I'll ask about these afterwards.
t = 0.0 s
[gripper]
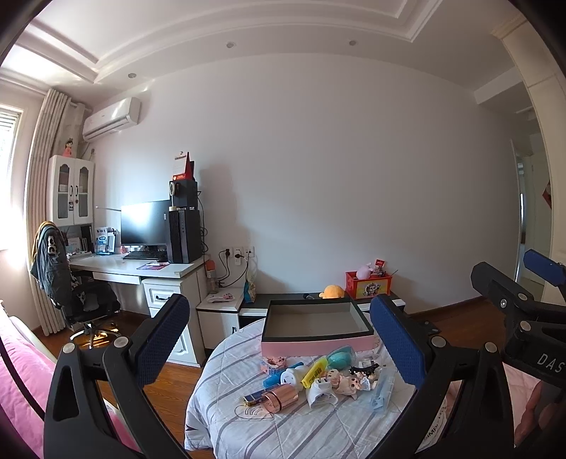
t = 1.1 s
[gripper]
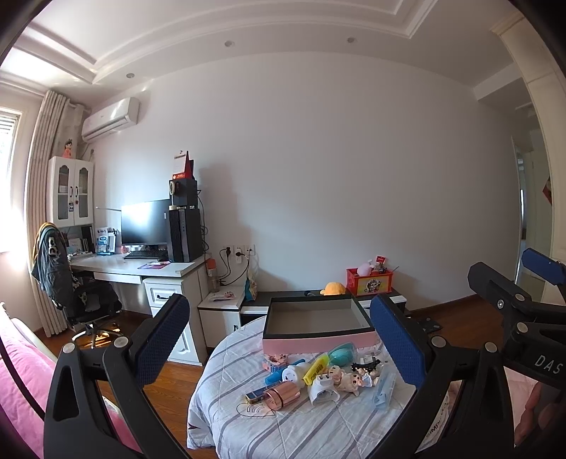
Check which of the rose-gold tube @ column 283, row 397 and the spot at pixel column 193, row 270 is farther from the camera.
spot at pixel column 193, row 270

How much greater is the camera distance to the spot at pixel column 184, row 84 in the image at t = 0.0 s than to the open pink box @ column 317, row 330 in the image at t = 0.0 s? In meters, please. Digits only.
1.05

